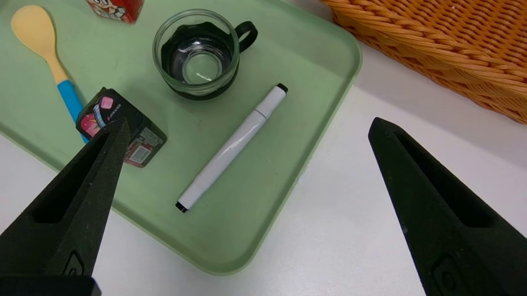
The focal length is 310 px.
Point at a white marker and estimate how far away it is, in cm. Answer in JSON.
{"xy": [258, 117], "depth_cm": 29.4}
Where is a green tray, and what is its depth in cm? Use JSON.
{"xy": [303, 56], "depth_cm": 32.1}
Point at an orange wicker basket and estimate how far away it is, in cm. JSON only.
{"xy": [438, 15], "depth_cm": 30.8}
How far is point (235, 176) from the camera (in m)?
0.30
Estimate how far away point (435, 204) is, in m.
0.08
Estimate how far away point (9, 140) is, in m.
0.32
